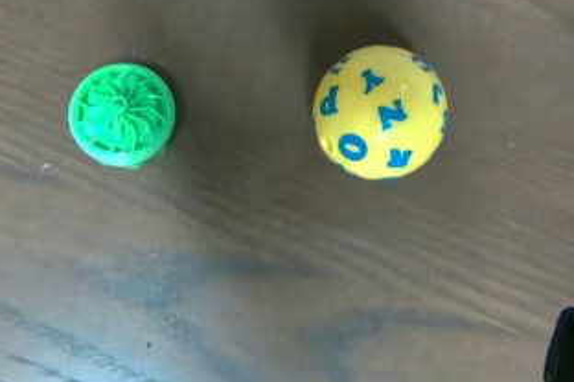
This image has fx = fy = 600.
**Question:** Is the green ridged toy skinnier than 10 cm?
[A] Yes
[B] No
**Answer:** A

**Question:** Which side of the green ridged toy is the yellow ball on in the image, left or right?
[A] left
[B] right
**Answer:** B

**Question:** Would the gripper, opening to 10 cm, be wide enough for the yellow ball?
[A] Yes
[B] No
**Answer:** A

